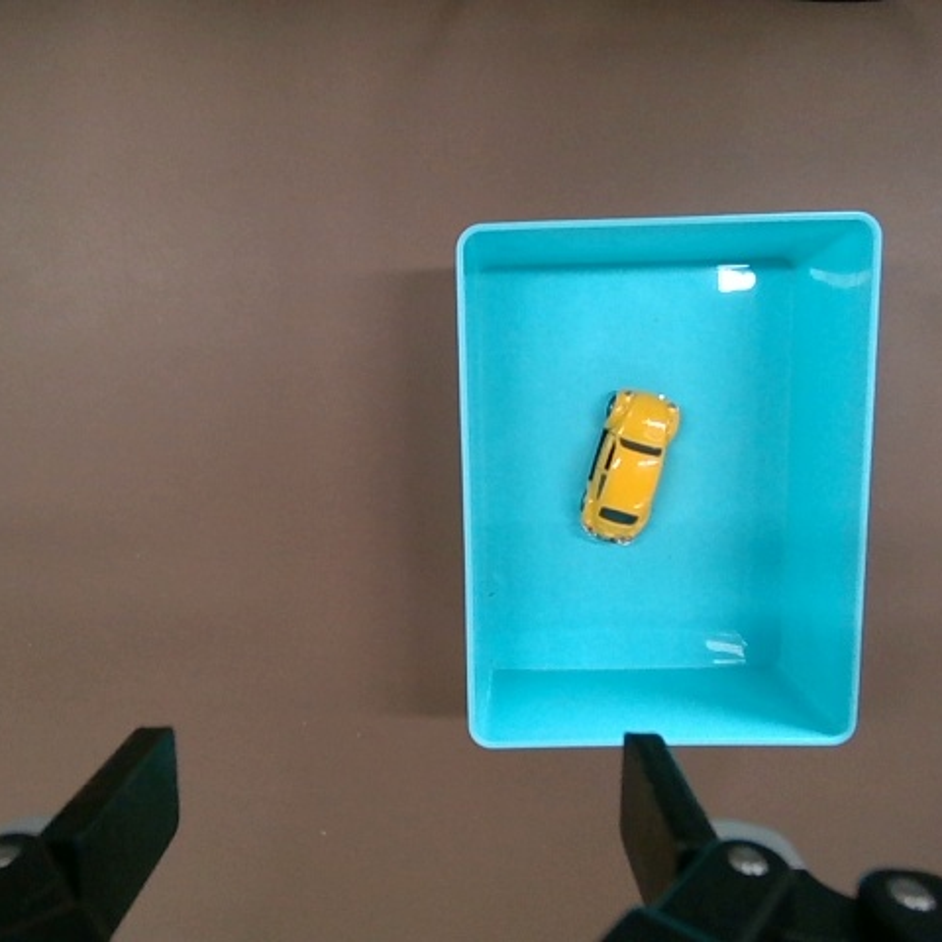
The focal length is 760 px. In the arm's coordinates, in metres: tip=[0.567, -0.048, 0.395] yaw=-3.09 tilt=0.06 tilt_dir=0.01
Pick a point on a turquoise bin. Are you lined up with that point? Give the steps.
Turquoise bin: pixel (470, 493)
Going straight down, the gripper lands at: (460, 517)
Error right in the image ≈ 0.006 m
Error up in the image ≈ 0.015 m
Image right, in the arm's axes = (cos(yaw), sin(yaw)) = (cos(-3.09), sin(-3.09)) = (-0.999, -0.052)
Image up, in the arm's axes = (-sin(yaw), cos(yaw)) = (0.052, -0.999)
Move = error right * image right + error up * image up = 0.006 * (-0.999, -0.052) + 0.015 * (0.052, -0.999) = (-0.005, -0.015) m
Goal = tip + move = (0.567, -0.048) + (-0.005, -0.015) = (0.562, -0.063) m
Distance to move = sqrt((-0.005)^2 + (-0.015)^2) = 0.016 m
Lined up (within 0.02 m)? 0.016 < 0.02, so yes
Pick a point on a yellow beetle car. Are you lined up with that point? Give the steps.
Yellow beetle car: pixel (628, 470)
Going straight down, the gripper lands at: (460, 517)
Error right in the image ≈ 0.111 m
Error up in the image ≈ 0.021 m
Image right, in the arm's axes = (cos(yaw), sin(yaw)) = (cos(-3.09), sin(-3.09)) = (-0.999, -0.052)
Image up, in the arm's axes = (-sin(yaw), cos(yaw)) = (0.052, -0.999)
Move = error right * image right + error up * image up = 0.111 * (-0.999, -0.052) + 0.021 * (0.052, -0.999) = (-0.110, -0.027) m
Goal = tip + move = (0.567, -0.048) + (-0.110, -0.027) = (0.457, -0.075) m
Distance to move = sqrt((-0.110)^2 + (-0.027)^2) = 0.113 m
Lined up (within 0.02 m)? 0.113 >= 0.02, so no
